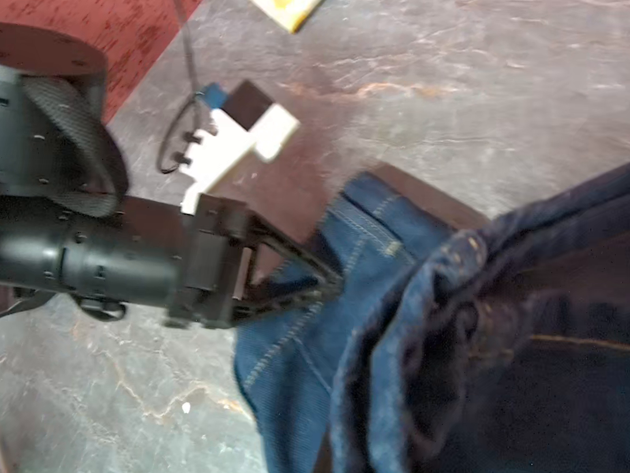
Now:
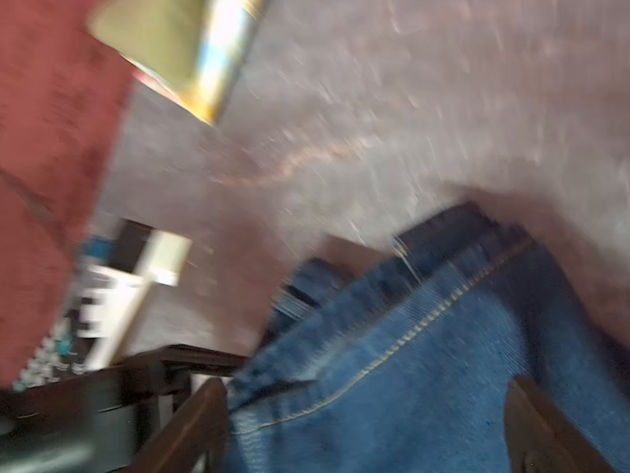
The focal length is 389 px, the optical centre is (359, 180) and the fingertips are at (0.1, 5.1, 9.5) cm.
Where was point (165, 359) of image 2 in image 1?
[254, 216]
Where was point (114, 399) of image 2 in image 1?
[211, 225]
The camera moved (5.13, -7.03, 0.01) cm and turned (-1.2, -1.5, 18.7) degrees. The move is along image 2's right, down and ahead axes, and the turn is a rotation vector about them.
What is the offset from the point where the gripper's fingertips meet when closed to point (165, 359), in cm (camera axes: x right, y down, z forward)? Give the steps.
In image 1: (254, 216)
Lens distortion: small, but non-square pixels can throw off triangulation
Estimated depth ≈ 23.2 cm
Right of the camera ≈ -11.5 cm
Down from the camera ≈ 10.0 cm
Offset = (right, down, depth) − fingertips = (-11.5, 10.0, 23.2) − (0.1, 5.1, 9.5) = (-11.6, 4.9, 13.7) cm
Would closing now pinch that exact spot? no
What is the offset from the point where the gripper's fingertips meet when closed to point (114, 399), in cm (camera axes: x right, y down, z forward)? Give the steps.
In image 1: (211, 225)
Lens distortion: small, but non-square pixels can throw off triangulation
Estimated depth ≈ 20.7 cm
Right of the camera ≈ -13.0 cm
Down from the camera ≈ 10.9 cm
Offset = (right, down, depth) − fingertips = (-13.0, 10.9, 20.7) − (0.1, 5.1, 9.5) = (-13.1, 5.8, 11.2) cm
Would closing now pinch that exact spot? no
